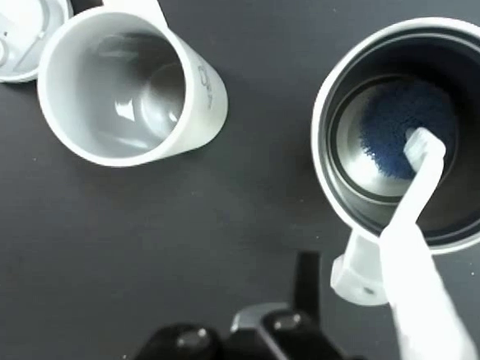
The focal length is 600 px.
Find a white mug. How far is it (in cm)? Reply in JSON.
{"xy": [129, 90], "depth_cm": 42.6}
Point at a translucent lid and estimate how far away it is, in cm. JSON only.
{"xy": [9, 7], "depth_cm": 43.3}
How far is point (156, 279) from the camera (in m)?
0.468
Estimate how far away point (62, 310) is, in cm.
47.7
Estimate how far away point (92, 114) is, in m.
0.372
